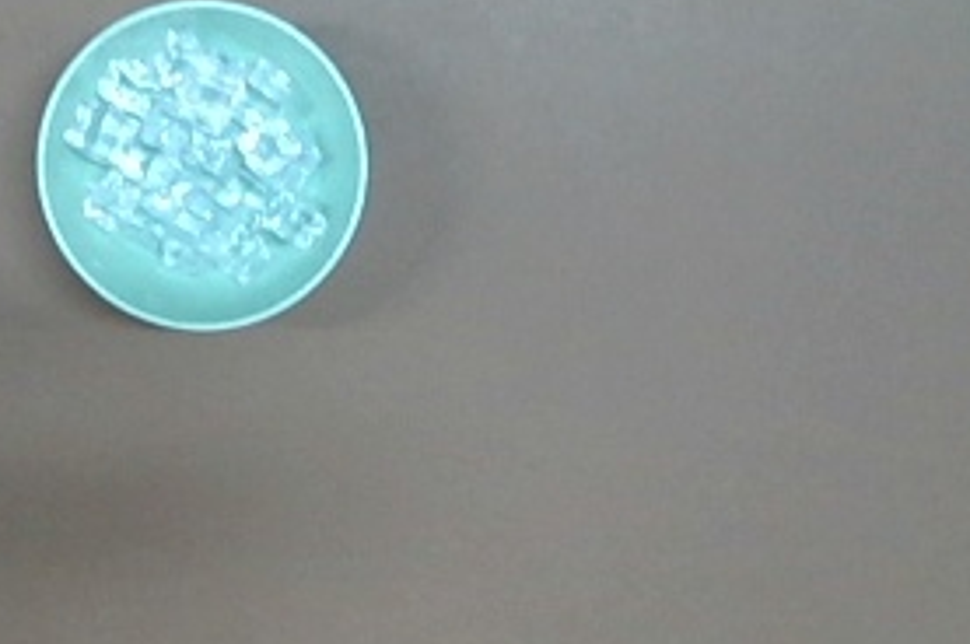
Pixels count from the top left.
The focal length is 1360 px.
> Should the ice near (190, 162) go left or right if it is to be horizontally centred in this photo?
Right.
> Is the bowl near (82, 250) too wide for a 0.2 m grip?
No.
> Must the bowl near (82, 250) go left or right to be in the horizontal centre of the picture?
Right.
